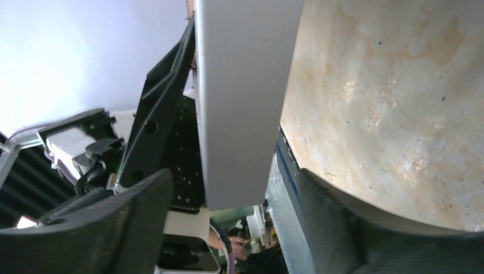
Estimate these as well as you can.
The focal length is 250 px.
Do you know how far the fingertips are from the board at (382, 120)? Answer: 10.3 cm
